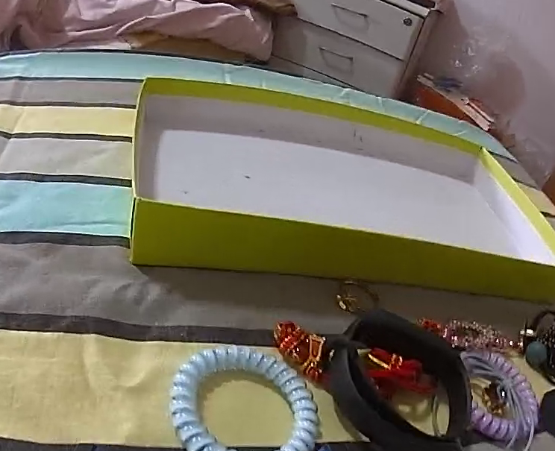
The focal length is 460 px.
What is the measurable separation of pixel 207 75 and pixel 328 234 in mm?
250

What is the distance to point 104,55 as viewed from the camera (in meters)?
0.377

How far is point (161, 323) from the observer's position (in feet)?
0.570

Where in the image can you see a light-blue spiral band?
(246,409)

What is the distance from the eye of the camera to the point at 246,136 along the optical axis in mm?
315

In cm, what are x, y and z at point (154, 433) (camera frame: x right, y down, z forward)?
(-4.0, 6.8, 13.6)

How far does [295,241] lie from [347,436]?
0.281 ft

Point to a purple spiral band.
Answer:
(503, 405)

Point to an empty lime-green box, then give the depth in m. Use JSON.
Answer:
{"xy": [339, 249], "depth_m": 0.209}

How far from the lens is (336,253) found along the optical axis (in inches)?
8.32

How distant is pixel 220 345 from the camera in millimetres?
174

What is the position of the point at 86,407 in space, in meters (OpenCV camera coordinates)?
(-0.064, 0.060, 0.136)

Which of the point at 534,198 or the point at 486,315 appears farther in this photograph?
the point at 534,198

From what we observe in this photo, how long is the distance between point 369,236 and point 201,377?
3.88 inches

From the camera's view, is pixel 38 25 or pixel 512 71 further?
pixel 512 71

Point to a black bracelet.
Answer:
[406, 390]

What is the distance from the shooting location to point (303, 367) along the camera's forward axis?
0.176m

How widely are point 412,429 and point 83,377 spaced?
12.2 cm

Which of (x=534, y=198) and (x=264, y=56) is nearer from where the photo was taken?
(x=534, y=198)

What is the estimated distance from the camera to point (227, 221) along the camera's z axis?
18.7 cm

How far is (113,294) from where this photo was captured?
17.7cm
